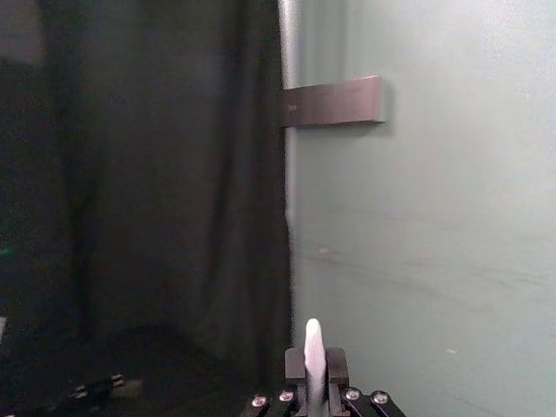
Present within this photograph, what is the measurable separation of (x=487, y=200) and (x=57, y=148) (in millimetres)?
802

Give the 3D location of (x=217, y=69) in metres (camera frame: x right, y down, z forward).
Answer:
(-0.137, -0.316, 0.911)

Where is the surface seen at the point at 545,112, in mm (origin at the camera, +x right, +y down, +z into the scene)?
(415, -150, 606)

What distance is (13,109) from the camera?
725 millimetres

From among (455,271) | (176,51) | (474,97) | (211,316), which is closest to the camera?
(474,97)

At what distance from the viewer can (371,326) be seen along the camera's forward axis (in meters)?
0.877

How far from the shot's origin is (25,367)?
30.43 inches

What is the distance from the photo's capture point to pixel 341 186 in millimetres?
903

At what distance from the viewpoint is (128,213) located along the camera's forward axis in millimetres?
884

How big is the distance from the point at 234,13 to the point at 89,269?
25.68 inches

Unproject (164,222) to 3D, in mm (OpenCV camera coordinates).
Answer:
(-259, 33, 923)

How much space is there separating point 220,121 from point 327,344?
0.595m

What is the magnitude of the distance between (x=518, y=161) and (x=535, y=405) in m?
0.411

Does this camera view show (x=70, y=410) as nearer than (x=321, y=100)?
Yes

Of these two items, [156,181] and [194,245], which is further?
[194,245]

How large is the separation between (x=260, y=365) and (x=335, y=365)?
0.964 m

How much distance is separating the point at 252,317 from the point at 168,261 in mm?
258

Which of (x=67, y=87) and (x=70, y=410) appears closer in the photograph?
(x=70, y=410)

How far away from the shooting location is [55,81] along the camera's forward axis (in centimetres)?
75.4

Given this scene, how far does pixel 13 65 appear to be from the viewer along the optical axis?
0.716 meters

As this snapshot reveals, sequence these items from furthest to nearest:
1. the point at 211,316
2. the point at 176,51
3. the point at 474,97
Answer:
the point at 211,316, the point at 176,51, the point at 474,97

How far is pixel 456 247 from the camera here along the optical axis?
2.387 ft

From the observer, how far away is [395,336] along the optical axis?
83.7 centimetres
